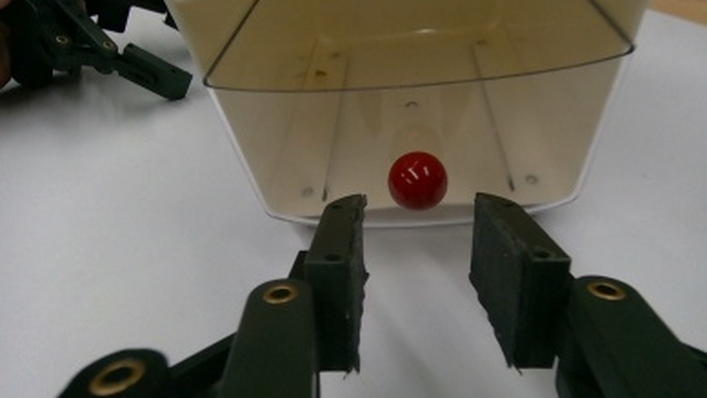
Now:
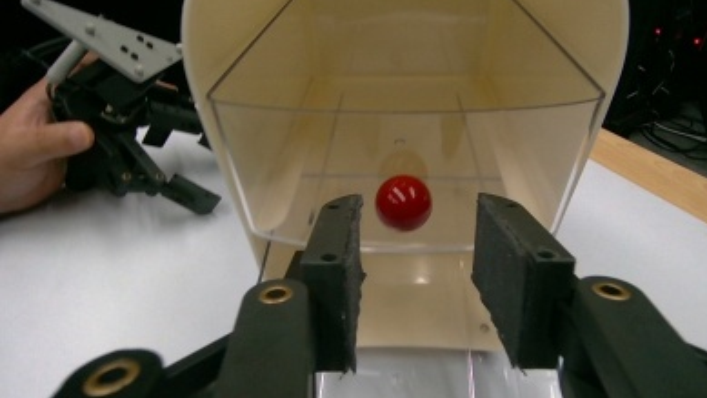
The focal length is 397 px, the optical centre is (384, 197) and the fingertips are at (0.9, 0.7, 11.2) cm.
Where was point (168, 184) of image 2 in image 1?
[121, 56]
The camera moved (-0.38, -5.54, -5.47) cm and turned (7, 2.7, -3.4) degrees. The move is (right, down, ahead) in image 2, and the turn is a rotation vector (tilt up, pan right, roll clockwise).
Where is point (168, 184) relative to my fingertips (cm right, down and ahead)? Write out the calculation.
Same point in image 1: (121, 56)
Lens distortion: small
With the camera's turn undone = (121, 56) rotated by (-7, -2.7, 3.4) degrees = (111, 89)
Parallax in y = 89 − 184 = -95 px
Pixels from centre = 89 − 197 = -108 px
Depth = (focal length × move down − pixels from centre × move ahead) / parallax = (397 × (-5.54) − (-108) × (-5.47)) / (-95) = (-2199.38 − 590.76) / (-95) = -2790.14 / (-95) = 29.4 cm
Right of the camera ≈ -16.2 cm
Down from the camera ≈ -1.0 cm
Offset = (right, down, depth) − fingertips = (-16.2, -1.0, 29.4) − (0.9, 0.7, 11.2) = (-17.1, -1.7, 18.2) cm
Would the fingertips close on that exact spot? no
